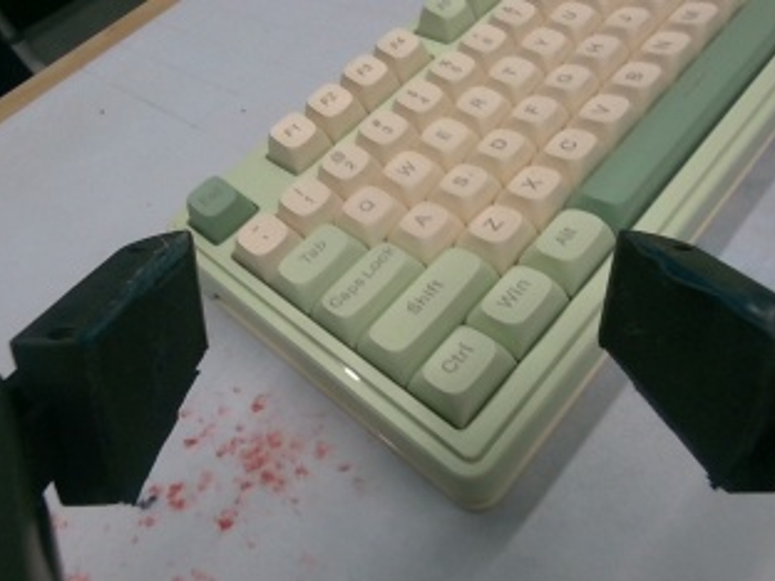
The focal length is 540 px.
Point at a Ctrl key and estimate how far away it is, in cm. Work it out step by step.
Location: (468, 366)
Edges: (434, 408), (491, 338)
Apparent size = √((491 - 434)² + (408 - 338)²) = 90 px
Real size ≈ 2.2 cm
Distance = focal length × real size / apparent size = 540 × 2.2 / 90 = 13.2 cm
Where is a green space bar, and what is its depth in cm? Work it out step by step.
Location: (644, 162)
Edges: (674, 87), (714, 121)
Apparent size = √((714 - 674)² + (121 - 87)²) = 52 px
Real size ≈ 1.6 cm
Distance = focal length × real size / apparent size = 540 × 1.6 / 52 = 16.6 cm
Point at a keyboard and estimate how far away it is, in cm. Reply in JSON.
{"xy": [535, 125], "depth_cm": 17.2}
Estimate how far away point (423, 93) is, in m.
0.190
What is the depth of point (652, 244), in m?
0.092
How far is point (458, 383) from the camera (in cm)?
12.9
